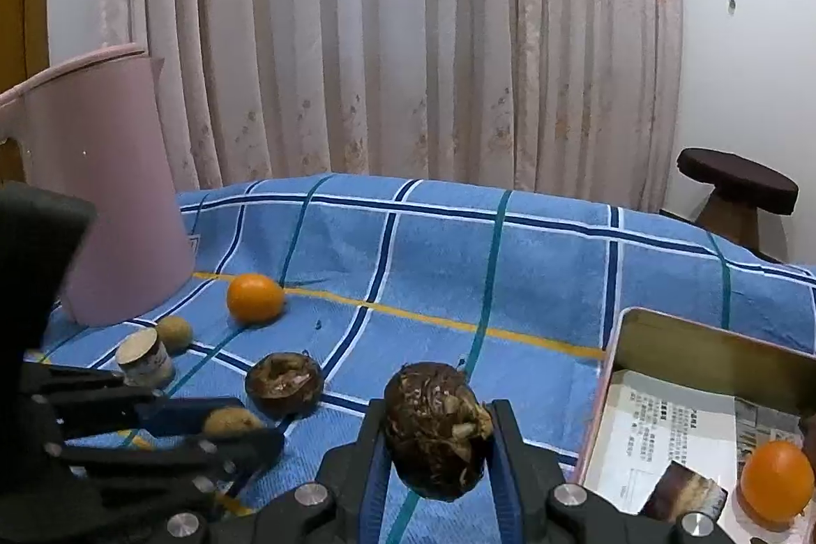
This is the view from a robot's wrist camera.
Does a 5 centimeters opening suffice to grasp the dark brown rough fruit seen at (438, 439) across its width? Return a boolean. True
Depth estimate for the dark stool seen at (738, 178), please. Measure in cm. About 138.3 centimeters.
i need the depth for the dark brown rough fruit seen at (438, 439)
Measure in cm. About 10.0 centimeters.
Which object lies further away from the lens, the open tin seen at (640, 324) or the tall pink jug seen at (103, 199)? The tall pink jug.
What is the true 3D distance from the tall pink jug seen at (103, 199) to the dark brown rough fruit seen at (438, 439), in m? About 0.305 meters.
